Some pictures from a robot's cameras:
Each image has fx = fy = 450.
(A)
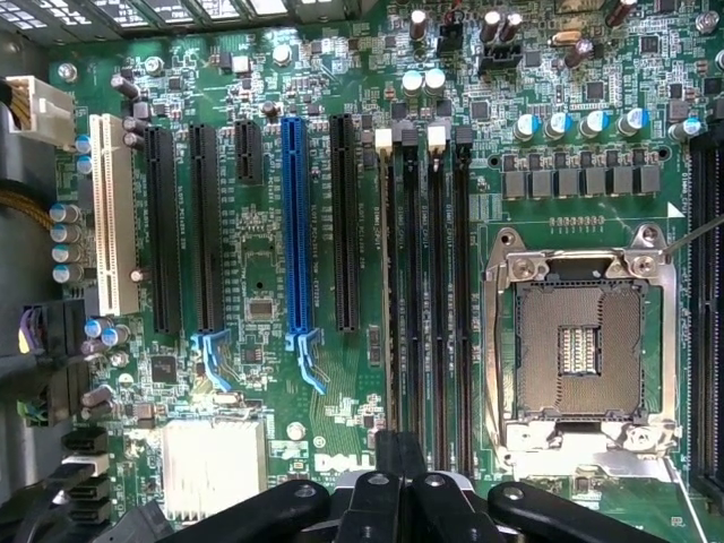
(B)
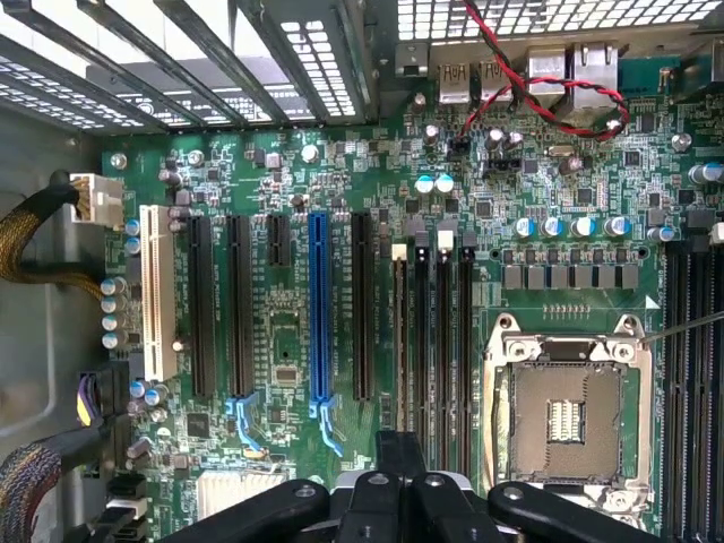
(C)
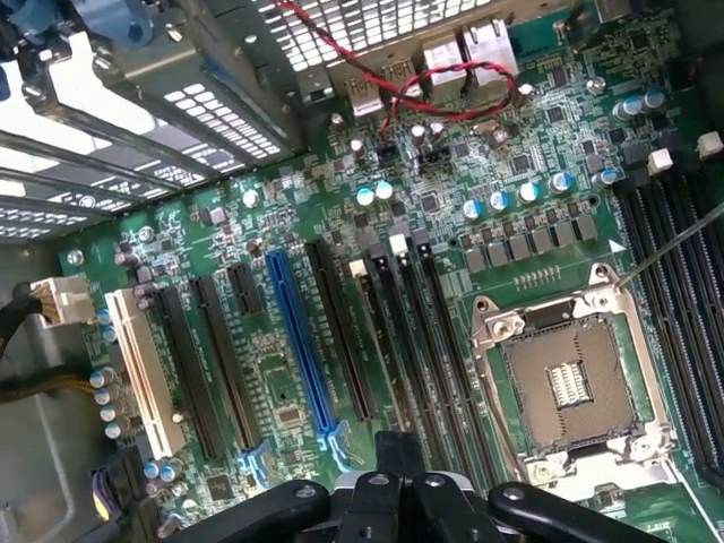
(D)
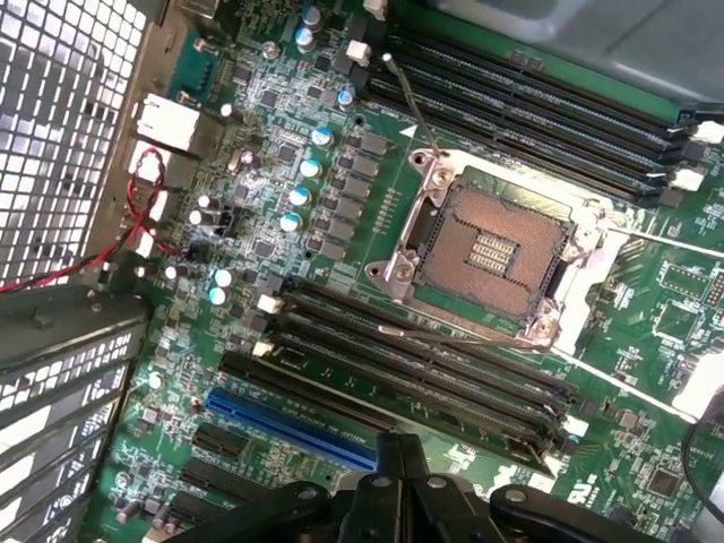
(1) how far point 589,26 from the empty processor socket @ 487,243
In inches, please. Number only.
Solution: 3.7
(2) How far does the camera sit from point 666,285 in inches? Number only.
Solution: 8.1
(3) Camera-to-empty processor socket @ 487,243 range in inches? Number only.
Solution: 8.2
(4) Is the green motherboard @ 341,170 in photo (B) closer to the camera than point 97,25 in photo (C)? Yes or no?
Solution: no
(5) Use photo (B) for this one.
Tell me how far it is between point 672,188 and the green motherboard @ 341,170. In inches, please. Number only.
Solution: 6.1
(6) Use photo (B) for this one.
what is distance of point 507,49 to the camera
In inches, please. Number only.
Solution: 7.1
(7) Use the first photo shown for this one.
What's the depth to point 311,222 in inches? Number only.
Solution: 7.7
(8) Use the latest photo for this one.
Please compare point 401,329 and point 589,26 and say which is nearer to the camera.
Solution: point 589,26
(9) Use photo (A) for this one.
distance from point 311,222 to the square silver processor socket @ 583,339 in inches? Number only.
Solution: 4.9
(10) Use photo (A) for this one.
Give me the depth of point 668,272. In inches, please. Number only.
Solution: 7.1
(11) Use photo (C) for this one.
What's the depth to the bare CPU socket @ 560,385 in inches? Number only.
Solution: 8.3
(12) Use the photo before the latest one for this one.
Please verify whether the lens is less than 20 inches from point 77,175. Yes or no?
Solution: yes
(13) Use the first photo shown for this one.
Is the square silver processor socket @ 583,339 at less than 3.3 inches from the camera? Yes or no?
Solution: no
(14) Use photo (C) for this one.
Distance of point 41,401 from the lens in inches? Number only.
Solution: 8.3
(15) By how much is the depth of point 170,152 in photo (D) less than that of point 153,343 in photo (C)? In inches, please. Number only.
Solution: 1.7
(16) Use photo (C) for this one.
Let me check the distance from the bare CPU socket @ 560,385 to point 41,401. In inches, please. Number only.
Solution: 9.7
